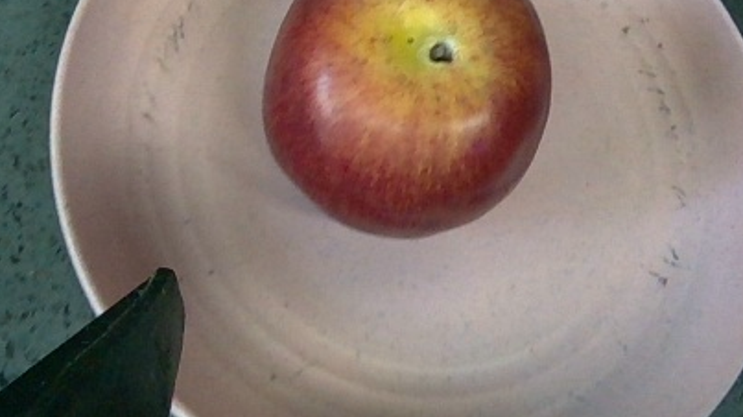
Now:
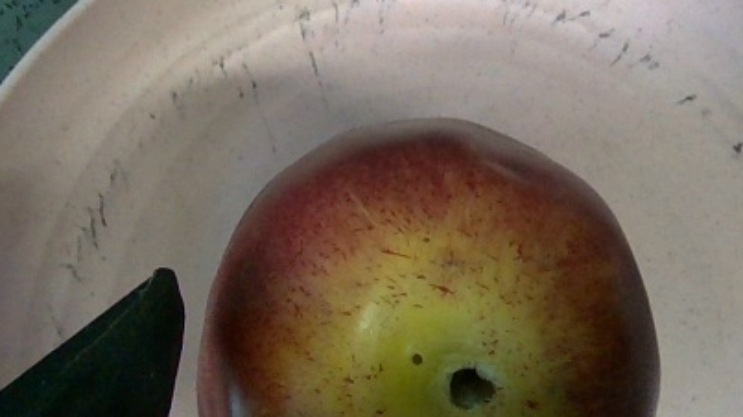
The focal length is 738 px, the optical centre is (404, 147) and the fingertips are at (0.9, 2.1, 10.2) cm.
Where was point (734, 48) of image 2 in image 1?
out of view
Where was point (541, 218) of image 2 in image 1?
out of view
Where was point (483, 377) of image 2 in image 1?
[448, 47]
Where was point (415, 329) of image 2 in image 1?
[410, 19]
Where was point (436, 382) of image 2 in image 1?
[421, 51]
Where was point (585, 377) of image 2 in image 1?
[505, 47]
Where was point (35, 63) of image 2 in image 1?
out of view
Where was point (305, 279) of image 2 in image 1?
out of view
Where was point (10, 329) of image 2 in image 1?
[121, 90]
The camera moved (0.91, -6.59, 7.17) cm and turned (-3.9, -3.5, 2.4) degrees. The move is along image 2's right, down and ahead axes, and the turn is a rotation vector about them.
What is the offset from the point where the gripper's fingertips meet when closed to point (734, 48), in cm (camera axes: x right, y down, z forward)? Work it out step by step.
Match in image 1: out of view, so can't triangulate
Depth by eye ≈ 18.9 cm
Right of the camera = (x - centre x) * depth / focal length = (734 - 404) * 18.9 / 738 = 8.5 cm
Down from the camera = (y - centre y) * depth / focal length = (48 - 147) * 18.9 / 738 = -2.5 cm
Offset = (right, down, depth) - fingertips = (8.5, -2.5, 18.9) - (0.9, 2.1, 10.2) = (7.6, -4.6, 8.7) cm
Between the fingers? no
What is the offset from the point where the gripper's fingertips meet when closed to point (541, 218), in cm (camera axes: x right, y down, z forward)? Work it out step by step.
Match in image 1: out of view, so can't triangulate
Depth by eye ≈ 10.4 cm
Right of the camera = (x - centre x) * depth / focal length = (541 - 404) * 10.4 / 738 = 1.9 cm
Down from the camera = (y - centre y) * depth / focal length = (218 - 147) * 10.4 / 738 = 1.0 cm
Offset = (right, down, depth) - fingertips = (1.9, 1.0, 10.4) - (0.9, 2.1, 10.2) = (1.0, -1.1, 0.2) cm
Between the fingers? maybe
